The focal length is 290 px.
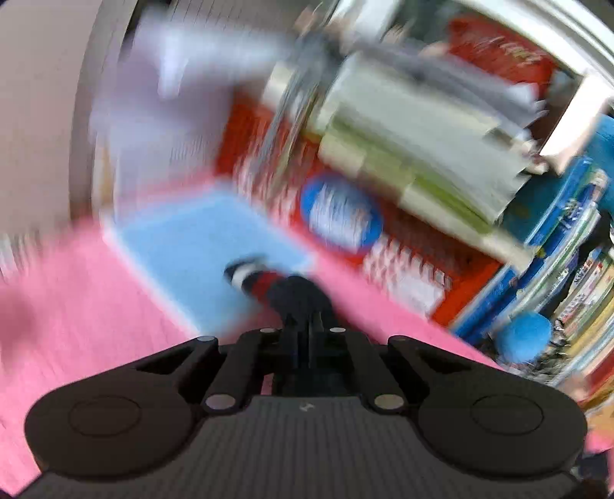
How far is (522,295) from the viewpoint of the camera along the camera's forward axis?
0.272 m

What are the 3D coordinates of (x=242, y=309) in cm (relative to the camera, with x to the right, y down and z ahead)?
(-6.3, 6.0, 27.5)

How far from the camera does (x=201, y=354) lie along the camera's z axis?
8.0 cm

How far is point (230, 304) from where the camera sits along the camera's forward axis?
277 millimetres

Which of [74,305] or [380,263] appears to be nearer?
[74,305]

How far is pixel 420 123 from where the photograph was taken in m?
0.239

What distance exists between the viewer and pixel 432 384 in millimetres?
63

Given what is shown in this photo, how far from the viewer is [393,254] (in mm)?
313

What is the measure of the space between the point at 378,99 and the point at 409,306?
236 mm

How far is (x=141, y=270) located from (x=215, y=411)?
0.838 ft

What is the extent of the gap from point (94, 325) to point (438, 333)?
37.0 centimetres

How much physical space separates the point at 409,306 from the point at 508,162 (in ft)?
0.655

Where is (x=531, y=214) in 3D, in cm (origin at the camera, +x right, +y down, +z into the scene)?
(24.7, -3.7, 24.1)

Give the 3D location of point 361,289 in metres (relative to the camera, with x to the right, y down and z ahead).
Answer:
(0.068, 0.050, 0.345)

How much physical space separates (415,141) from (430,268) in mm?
140

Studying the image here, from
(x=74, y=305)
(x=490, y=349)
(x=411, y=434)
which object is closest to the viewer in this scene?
(x=411, y=434)

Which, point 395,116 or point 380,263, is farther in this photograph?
point 380,263

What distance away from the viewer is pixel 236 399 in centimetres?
6.1

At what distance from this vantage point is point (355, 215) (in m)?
0.317

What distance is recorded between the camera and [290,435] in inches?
1.93

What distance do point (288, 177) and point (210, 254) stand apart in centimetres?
12.9

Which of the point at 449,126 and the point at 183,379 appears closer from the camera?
the point at 183,379

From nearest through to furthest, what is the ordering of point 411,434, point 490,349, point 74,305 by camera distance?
point 411,434
point 74,305
point 490,349
